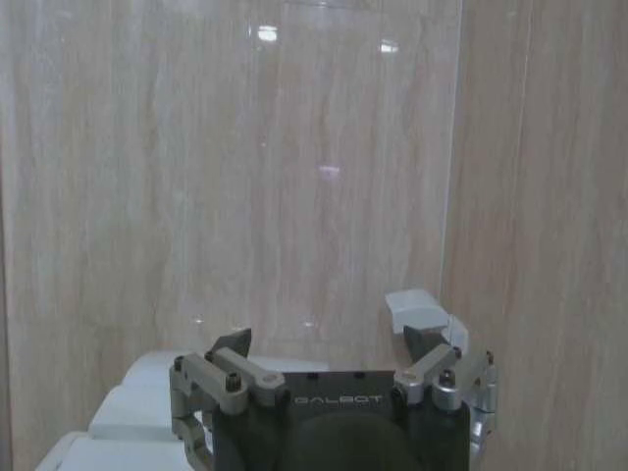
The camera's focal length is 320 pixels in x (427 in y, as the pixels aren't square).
Report the point-to-point distance between the spot at pixel [194, 81] and the spot at pixel [599, 222]. [millimetres] Return JSON. -> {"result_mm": 750}
Give the depth of the spot at pixel [205, 45] relative to the camera. [millimetres] Return JSON. -> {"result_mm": 722}
At what distance from the camera does the spot at pixel [358, 63] appear, in millimetres? Return JSON. -> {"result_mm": 741}
